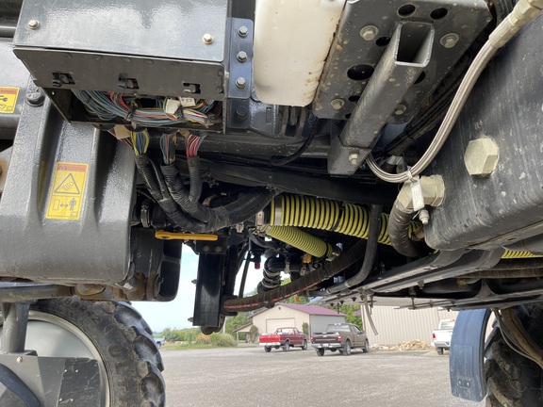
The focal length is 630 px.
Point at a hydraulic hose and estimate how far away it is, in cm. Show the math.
Pixel: (298, 284)
Edges: (224, 310), (362, 253)
Span in the image = sqrt((362 - 224)**2 + (310 - 253)**2) = 149 px
Actual span ~ 62.3 cm
Distance from the camera = focal length * actual span / span in the image = 630 * 62.3 / 149 = 263.4 cm
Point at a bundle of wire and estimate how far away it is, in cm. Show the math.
Pixel: (140, 114)
Edges: (74, 93), (208, 118)
Span in the image = sqrt((208 - 74)**2 + (118 - 93)**2) = 136 px
Actual span ~ 33.4 cm
Distance from the camera = focal length * actual span / span in the image = 630 * 33.4 / 136 = 154.7 cm
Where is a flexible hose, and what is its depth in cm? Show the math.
Pixel: (327, 216)
Edges: (267, 208), (419, 227)
Span in the image = sqrt((419 - 267)**2 + (227 - 208)**2) = 153 px
Actual span ~ 52.5 cm
Distance from the camera = focal length * actual span / span in the image = 630 * 52.5 / 153 = 216.2 cm
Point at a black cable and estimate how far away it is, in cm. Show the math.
Pixel: (309, 139)
Edges: (279, 165), (318, 119)
Span in the image = sqrt((318 - 279)**2 + (165 - 119)**2) = 60 px
Actual span ~ 16.5 cm
Distance from the camera = focal length * actual span / span in the image = 630 * 16.5 / 60 = 173.2 cm
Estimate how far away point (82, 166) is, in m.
1.679
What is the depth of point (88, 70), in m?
1.407
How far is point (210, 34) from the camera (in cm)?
142.5
